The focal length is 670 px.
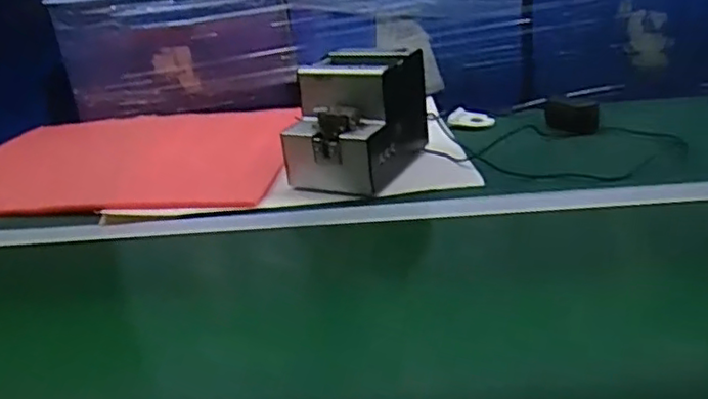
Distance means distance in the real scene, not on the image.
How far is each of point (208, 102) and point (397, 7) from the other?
375 millimetres

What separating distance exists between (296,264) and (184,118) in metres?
0.43

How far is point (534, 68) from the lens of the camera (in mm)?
1171

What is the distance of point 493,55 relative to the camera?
117.0cm

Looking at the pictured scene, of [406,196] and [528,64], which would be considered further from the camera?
[528,64]

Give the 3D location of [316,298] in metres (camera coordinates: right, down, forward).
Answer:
(-0.083, 0.220, 1.481)

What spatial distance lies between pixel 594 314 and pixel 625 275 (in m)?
0.11

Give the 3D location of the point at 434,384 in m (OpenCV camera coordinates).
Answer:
(0.183, 0.421, 1.517)

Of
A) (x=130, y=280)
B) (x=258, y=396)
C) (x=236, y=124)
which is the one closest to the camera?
(x=236, y=124)

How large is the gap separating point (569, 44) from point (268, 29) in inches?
20.59

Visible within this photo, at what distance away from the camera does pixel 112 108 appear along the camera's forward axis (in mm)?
1231

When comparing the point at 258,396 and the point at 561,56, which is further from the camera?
the point at 258,396

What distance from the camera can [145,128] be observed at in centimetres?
118.5

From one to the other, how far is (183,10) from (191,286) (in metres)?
0.53

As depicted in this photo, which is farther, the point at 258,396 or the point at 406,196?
the point at 258,396

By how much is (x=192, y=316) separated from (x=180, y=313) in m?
0.03

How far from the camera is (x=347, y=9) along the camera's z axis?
1.16m

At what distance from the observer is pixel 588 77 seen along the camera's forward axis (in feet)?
3.86

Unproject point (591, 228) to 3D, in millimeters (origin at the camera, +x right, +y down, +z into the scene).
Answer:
(501, 61, 1402)

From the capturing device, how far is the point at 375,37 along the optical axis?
1170mm

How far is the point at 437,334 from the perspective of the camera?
4.981 feet

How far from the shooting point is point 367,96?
872 mm

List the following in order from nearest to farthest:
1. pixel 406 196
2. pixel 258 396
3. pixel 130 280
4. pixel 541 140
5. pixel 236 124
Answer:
pixel 406 196
pixel 541 140
pixel 236 124
pixel 130 280
pixel 258 396
